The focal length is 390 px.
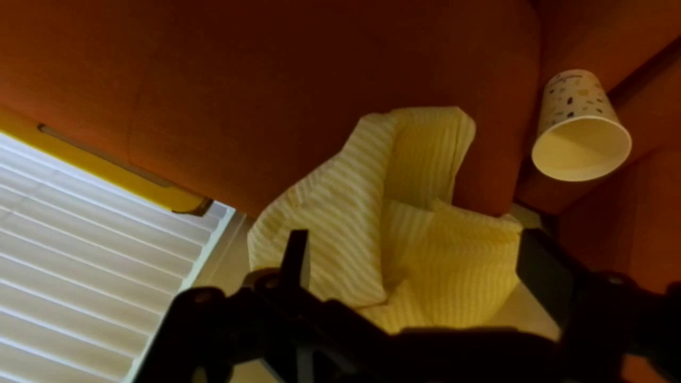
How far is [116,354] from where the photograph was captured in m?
0.346

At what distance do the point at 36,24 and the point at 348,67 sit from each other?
27.9cm

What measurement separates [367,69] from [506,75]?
16.2 centimetres

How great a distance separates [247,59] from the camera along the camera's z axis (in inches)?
14.35

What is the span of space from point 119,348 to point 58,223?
0.492 ft

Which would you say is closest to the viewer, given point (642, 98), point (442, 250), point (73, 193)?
point (442, 250)

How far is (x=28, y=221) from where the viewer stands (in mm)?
391

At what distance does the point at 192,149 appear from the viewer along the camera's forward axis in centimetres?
37.2

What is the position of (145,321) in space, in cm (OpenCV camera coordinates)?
(-18.5, 11.9, 36.7)

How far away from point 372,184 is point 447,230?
87 millimetres

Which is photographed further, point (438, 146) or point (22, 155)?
point (22, 155)

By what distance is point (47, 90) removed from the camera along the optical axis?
358mm

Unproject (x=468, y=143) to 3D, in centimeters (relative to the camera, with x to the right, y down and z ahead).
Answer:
(11.6, -4.7, 35.8)

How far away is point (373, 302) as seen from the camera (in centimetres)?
30.8

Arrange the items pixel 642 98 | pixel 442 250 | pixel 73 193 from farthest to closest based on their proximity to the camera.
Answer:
pixel 642 98 > pixel 73 193 > pixel 442 250

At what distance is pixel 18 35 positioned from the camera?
34.4 cm

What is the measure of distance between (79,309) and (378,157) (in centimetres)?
30.4

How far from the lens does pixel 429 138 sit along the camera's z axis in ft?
1.150

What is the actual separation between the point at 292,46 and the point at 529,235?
298mm

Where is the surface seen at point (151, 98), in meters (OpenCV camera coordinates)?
(-0.175, -0.088, 0.358)

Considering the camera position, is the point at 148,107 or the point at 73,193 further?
the point at 73,193

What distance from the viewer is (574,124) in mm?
421

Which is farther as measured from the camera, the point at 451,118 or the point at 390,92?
the point at 390,92
